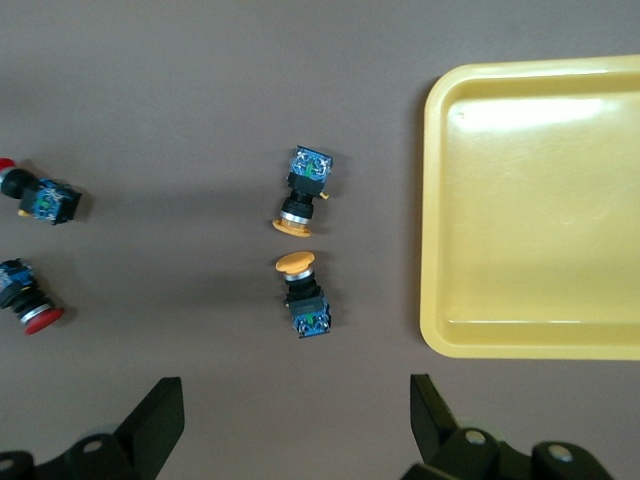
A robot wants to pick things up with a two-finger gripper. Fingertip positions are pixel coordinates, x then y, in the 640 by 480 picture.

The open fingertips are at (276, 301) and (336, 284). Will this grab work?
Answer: Yes

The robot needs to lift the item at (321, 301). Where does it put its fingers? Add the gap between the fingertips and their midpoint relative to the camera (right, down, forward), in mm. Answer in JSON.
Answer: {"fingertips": [[278, 297], [334, 285]], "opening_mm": 60, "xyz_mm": [-17, 50, 393]}

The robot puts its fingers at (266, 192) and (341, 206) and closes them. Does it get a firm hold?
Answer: Yes

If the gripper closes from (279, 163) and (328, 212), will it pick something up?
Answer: Yes

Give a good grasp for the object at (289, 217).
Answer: [[278, 181], [332, 199]]

